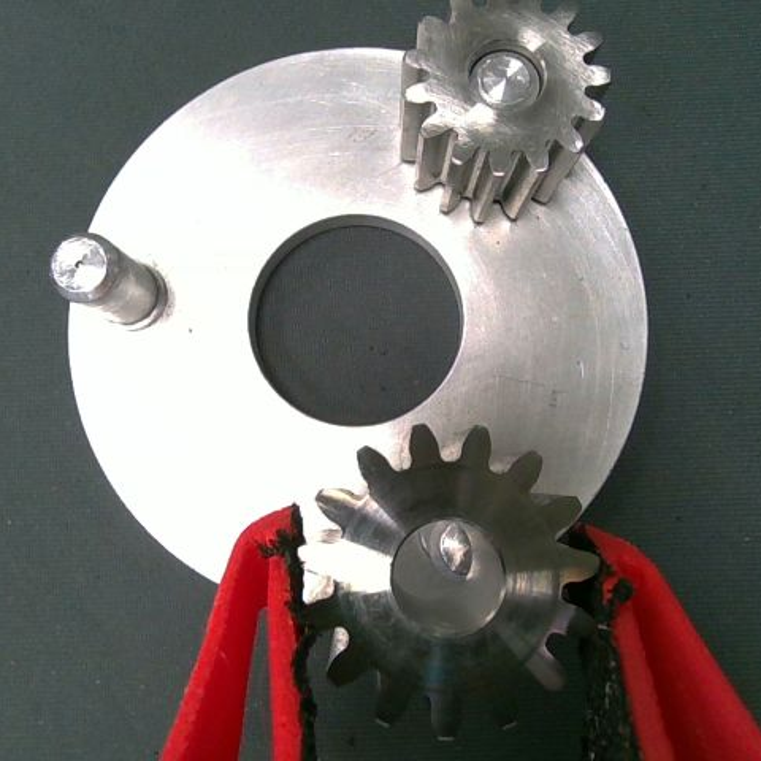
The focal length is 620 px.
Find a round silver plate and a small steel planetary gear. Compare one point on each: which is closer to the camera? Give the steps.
Round silver plate: pixel (282, 154), depth ≈ 14.1 cm
Small steel planetary gear: pixel (501, 111), depth ≈ 11.5 cm
Depths: 11.5 < 14.1
Closer: small steel planetary gear
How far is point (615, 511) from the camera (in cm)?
14.1
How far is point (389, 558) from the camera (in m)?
0.081
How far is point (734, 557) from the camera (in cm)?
14.0
